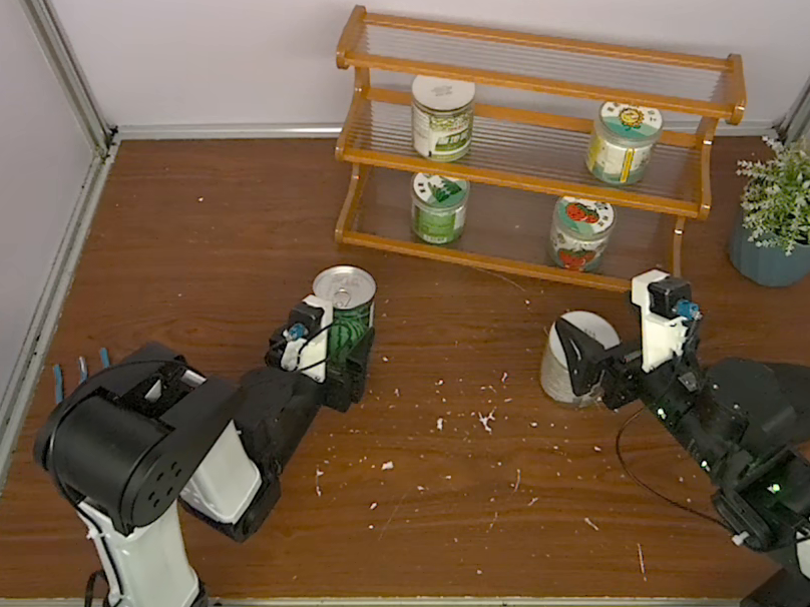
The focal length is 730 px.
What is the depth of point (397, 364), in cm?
96.3
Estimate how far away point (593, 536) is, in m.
0.82
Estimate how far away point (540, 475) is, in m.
0.87
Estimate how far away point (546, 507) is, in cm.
84.9
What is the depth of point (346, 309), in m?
0.85
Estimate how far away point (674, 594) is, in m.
0.79
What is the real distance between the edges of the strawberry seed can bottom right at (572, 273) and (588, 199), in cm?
10.7
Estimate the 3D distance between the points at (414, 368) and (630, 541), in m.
0.32
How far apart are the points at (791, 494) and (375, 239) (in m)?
0.63
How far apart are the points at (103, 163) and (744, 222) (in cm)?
100.7
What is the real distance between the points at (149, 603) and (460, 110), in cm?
62.1
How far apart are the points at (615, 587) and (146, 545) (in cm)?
51.2
